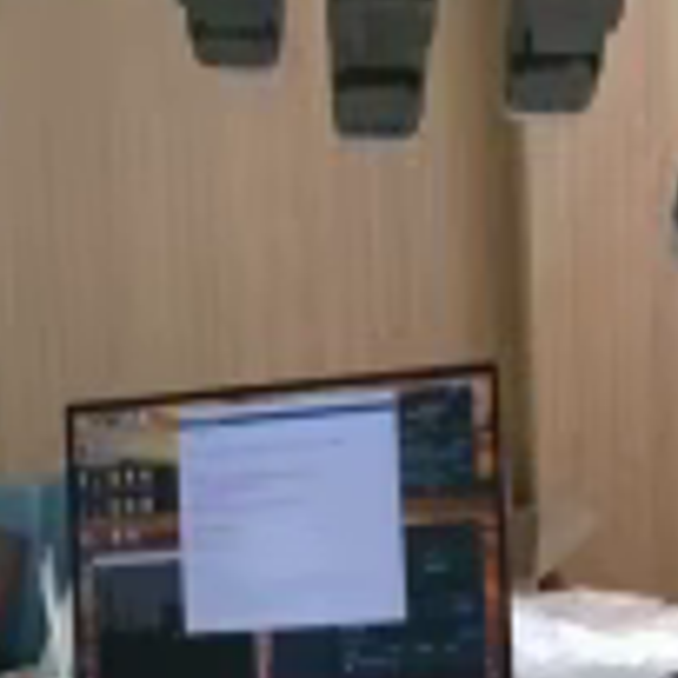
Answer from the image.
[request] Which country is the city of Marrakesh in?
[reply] Marrakesh is in Morocco.
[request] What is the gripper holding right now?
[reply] Nothing
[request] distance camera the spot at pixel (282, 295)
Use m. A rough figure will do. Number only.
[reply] 2.7
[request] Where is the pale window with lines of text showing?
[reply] It is on the screen, in front of other darker windows.
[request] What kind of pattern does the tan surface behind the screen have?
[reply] Wood grain lines
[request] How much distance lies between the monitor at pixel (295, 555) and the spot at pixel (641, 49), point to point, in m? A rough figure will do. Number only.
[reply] 1.9
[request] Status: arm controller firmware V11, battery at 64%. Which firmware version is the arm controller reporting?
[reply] V11
